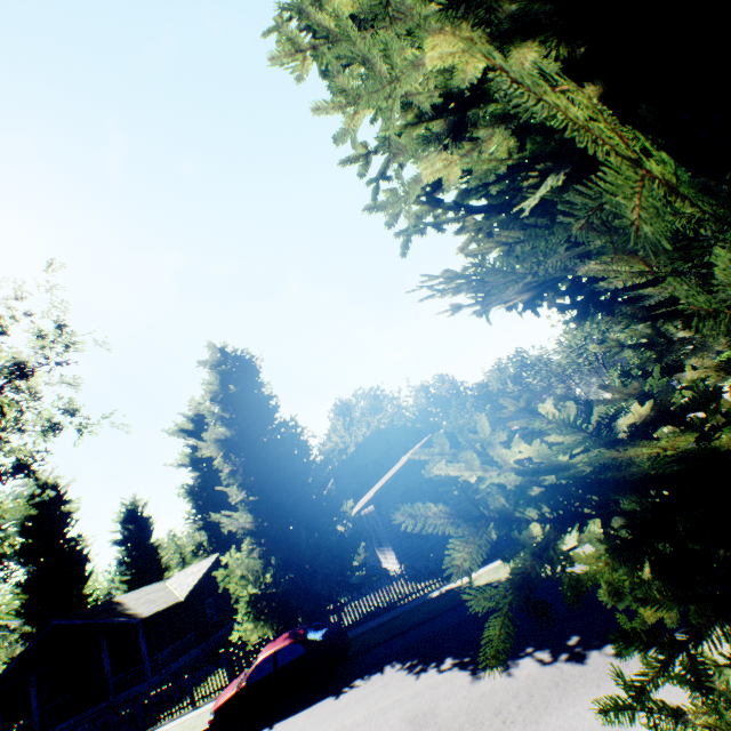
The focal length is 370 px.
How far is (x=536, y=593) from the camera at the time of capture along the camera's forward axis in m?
11.0

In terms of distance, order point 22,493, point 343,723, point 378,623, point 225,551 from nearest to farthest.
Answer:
point 343,723 < point 378,623 < point 22,493 < point 225,551

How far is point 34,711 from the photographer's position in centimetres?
2241

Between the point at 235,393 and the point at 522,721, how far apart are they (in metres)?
16.2

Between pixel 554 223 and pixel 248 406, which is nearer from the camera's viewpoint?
pixel 554 223

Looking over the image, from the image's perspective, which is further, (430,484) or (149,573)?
(149,573)

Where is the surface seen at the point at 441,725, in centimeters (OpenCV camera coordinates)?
(150, 713, 723)

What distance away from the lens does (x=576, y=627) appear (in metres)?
8.27

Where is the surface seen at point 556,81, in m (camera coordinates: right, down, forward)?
(0.46, -0.68, 0.87)

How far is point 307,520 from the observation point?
17.8 meters

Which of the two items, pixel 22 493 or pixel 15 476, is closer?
pixel 15 476

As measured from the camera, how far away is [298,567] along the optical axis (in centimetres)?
1586

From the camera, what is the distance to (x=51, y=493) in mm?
31469

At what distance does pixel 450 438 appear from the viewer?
23.5m

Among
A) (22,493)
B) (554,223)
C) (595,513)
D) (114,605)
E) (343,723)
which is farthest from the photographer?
(22,493)

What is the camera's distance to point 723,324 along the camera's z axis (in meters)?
0.67

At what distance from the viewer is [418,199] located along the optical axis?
4098 millimetres

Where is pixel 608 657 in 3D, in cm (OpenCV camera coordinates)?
(455, 547, 685)

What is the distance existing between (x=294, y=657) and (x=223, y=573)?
590 centimetres

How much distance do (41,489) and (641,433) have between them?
45845mm

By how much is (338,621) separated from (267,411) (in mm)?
10026

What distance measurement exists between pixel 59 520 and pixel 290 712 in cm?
3466

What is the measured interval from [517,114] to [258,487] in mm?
17679
